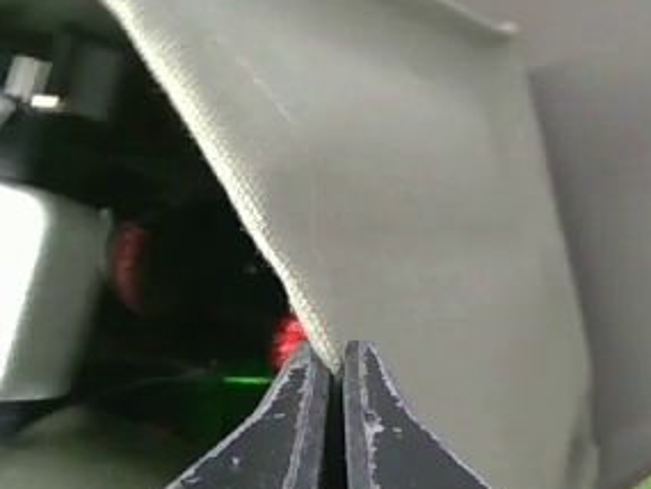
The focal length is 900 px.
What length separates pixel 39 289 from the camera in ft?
0.568

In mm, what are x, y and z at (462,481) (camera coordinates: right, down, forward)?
(14, 24, 89)

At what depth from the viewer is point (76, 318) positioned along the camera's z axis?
18.7 cm

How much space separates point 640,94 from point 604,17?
0.052 metres

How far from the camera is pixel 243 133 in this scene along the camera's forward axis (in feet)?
0.516

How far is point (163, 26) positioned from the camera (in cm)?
15.8

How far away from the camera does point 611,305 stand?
420 millimetres

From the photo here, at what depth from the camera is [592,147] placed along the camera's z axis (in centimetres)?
45.0

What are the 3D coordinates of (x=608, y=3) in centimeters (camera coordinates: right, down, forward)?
(15.3, -13.0, 47.5)

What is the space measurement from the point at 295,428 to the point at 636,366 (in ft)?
1.113

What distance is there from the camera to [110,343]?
29.7cm

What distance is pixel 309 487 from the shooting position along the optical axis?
0.088 m

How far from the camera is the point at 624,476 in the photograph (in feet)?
1.285

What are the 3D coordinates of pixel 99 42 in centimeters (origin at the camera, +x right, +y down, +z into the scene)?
(-5.7, -5.1, 22.9)

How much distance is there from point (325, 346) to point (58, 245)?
65 millimetres
